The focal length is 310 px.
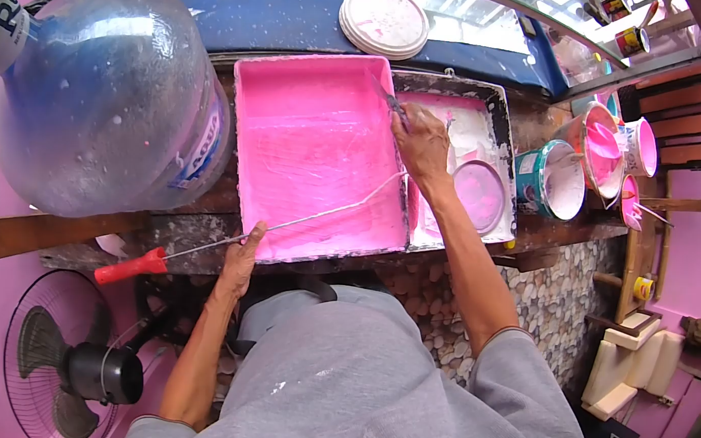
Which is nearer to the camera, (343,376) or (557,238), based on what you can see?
(343,376)

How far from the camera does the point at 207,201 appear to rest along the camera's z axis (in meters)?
0.540

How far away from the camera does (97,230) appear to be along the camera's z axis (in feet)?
1.081

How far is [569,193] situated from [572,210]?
0.054 meters

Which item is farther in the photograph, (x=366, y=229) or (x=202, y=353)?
(x=366, y=229)

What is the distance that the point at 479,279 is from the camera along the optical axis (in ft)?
1.193

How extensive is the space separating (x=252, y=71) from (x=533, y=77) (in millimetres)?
663

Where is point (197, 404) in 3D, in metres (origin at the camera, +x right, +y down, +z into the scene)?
(-0.196, 0.257, 0.333)

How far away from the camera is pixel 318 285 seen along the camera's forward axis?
0.475 meters

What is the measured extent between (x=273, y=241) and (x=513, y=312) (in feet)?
1.264

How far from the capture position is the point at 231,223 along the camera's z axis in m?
0.553

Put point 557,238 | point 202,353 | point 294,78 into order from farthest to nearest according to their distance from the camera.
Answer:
point 557,238 > point 294,78 > point 202,353

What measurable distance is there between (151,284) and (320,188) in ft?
3.545

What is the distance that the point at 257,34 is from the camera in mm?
510

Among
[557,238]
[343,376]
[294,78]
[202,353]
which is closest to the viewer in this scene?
[343,376]

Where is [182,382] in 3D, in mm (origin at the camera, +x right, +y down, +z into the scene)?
(-210, 217, 324)

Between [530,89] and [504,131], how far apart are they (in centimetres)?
18.2

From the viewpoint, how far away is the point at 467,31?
0.904 meters

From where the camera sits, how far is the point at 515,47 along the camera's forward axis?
37.11 inches

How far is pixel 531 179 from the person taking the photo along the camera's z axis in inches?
22.51

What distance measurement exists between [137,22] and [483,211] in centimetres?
66.0

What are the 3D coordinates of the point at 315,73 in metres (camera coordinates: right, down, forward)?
(-0.060, -0.270, 0.534)

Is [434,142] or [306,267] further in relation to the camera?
[306,267]
